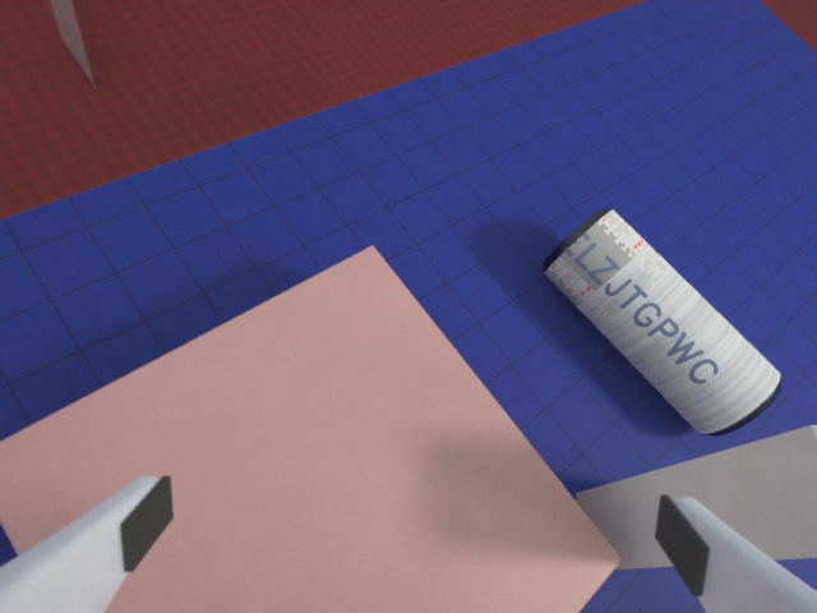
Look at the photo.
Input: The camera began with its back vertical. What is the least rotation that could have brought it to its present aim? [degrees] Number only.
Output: 59
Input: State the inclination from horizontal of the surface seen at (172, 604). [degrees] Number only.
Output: 0
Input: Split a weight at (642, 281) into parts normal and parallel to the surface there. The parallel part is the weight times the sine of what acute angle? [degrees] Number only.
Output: 26
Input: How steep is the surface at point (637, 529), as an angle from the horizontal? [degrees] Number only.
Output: 90
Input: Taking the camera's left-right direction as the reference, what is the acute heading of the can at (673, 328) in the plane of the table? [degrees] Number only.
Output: 47
